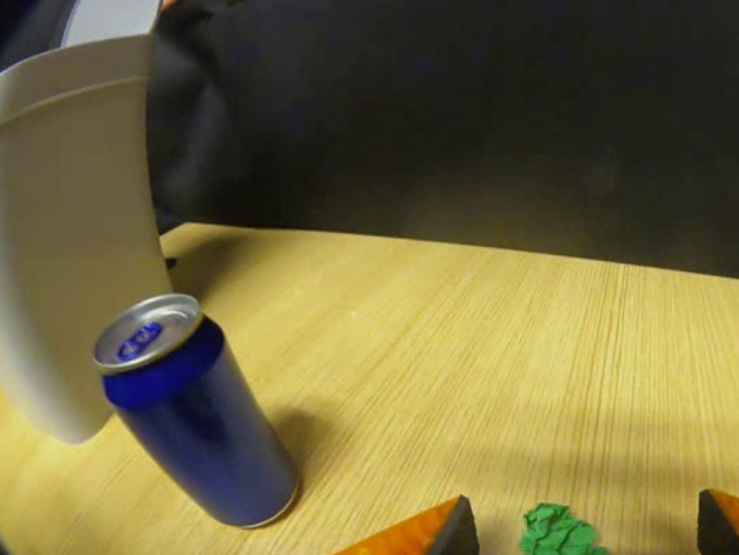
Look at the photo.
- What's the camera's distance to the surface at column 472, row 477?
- Roughly 189 millimeters.
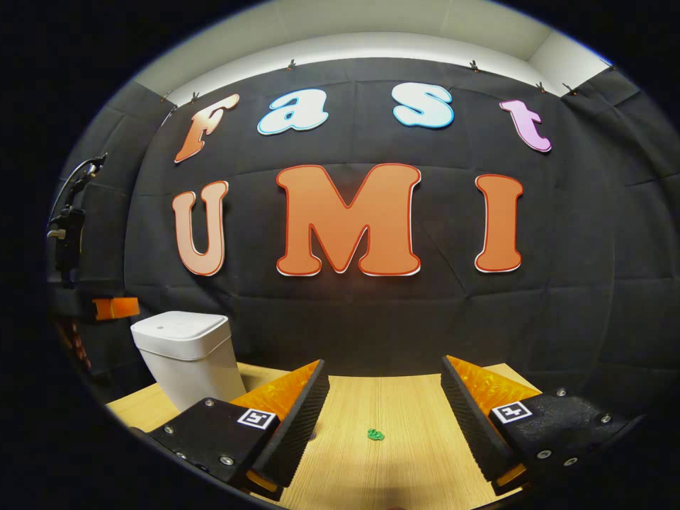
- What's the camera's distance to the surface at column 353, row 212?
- Roughly 547 millimeters.
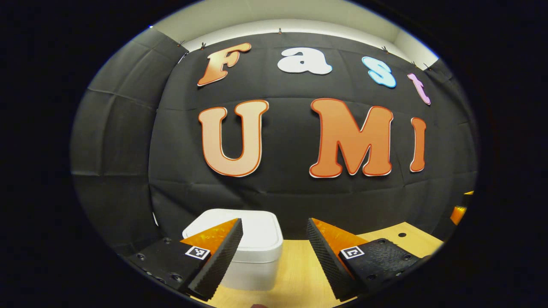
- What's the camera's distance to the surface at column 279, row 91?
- Roughly 444 millimeters.
